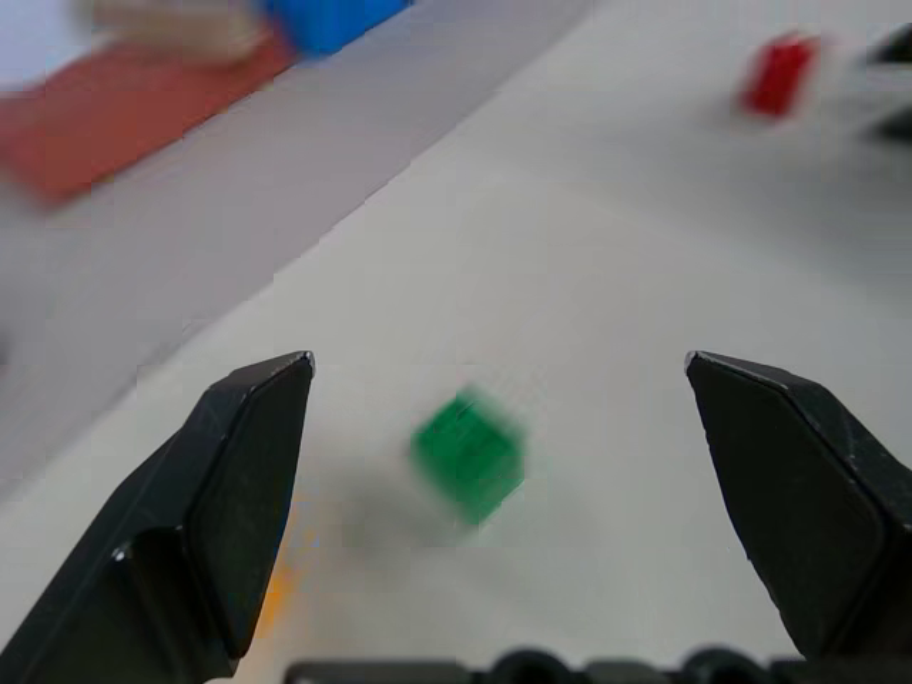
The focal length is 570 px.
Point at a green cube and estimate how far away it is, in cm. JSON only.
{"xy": [468, 455], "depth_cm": 20.2}
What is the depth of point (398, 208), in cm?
34.6
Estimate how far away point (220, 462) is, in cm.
6.5
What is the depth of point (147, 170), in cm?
40.1
